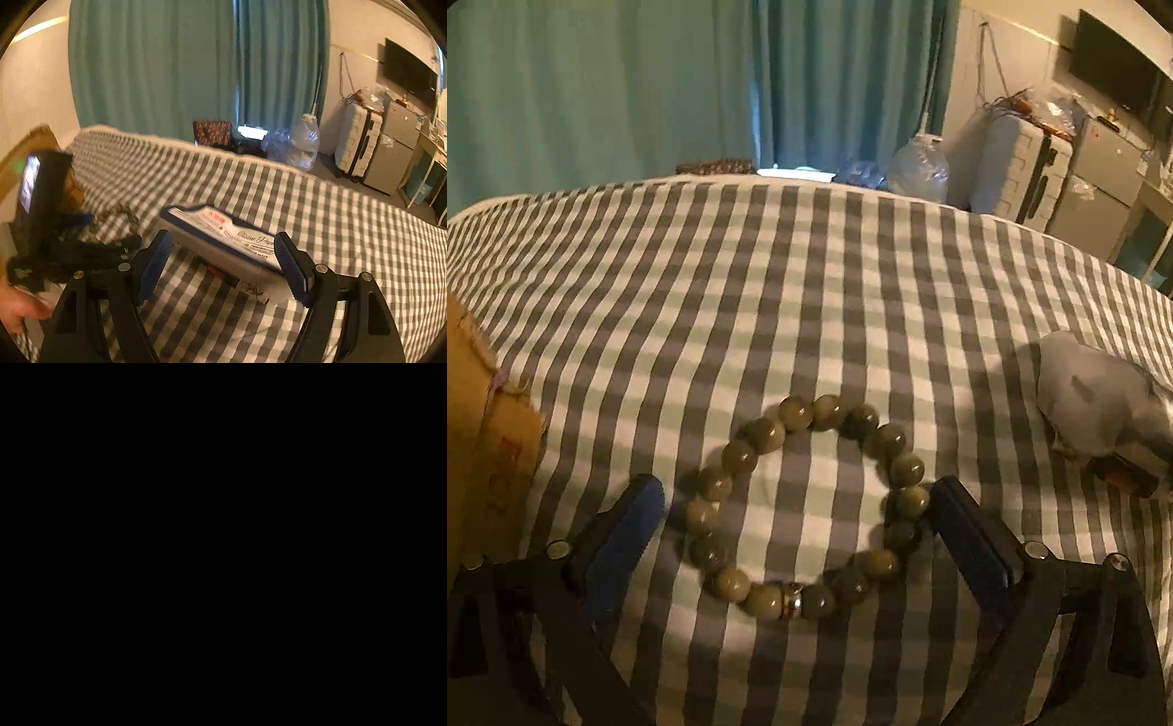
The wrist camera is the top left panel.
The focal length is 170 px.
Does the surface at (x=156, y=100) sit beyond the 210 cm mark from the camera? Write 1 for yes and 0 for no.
0
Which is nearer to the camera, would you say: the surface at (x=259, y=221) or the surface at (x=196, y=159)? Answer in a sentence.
Of the surface at (x=259, y=221) and the surface at (x=196, y=159), the shallower in depth is the surface at (x=259, y=221).
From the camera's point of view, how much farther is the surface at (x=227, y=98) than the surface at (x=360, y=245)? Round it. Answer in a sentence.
Depth-wise, the surface at (x=227, y=98) exceeds the surface at (x=360, y=245) by 140 cm.
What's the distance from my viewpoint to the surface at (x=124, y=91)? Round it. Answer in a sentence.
In camera coordinates, the surface at (x=124, y=91) has a depth of 66 cm.
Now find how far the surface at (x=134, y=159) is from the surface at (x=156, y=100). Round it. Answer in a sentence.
The distance from the surface at (x=156, y=100) to the surface at (x=134, y=159) is 76 cm.
